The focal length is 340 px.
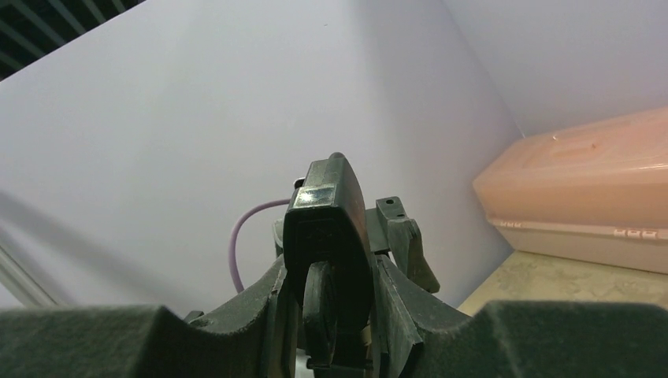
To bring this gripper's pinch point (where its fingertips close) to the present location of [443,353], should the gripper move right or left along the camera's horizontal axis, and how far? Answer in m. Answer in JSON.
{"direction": "right", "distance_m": 0.017}

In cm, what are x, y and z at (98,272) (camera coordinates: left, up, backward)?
(45.7, -14.8, -63.9)

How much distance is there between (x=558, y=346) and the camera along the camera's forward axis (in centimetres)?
3.1

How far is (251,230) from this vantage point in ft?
2.33

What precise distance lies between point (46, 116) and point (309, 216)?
0.74 meters

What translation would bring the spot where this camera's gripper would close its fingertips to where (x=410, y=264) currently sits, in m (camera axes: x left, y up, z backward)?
(-0.047, -0.019, -0.073)

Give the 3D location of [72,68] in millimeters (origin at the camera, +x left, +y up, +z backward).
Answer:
(494, 230, -622)

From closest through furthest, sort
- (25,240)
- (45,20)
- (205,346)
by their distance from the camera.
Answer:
(205,346) → (25,240) → (45,20)

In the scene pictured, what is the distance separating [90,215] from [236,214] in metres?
0.26

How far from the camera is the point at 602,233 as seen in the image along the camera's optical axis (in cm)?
56.5

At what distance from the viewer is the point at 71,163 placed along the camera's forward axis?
624 mm

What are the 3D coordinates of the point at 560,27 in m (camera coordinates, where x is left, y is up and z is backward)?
(-0.416, 0.313, -0.639)

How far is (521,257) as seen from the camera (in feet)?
2.65

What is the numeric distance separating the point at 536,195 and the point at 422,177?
24.6 centimetres

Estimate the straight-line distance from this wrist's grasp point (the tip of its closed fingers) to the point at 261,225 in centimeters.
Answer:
59.2

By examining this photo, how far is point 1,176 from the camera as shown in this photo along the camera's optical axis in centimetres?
59.7

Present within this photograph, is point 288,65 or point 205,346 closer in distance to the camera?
point 205,346

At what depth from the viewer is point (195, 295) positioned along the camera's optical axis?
2.248ft

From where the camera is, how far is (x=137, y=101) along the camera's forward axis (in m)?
0.65

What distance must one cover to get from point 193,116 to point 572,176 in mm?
700

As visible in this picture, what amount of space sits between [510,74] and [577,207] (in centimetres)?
36.8

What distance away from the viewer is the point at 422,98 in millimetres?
805

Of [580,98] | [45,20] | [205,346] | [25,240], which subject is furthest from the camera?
[45,20]

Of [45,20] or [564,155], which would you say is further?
[45,20]

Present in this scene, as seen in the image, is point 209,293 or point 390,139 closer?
point 209,293

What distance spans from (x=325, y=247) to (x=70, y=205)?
711 mm

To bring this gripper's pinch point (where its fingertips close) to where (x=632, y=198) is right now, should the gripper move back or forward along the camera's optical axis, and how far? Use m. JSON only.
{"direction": "forward", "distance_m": 0.345}
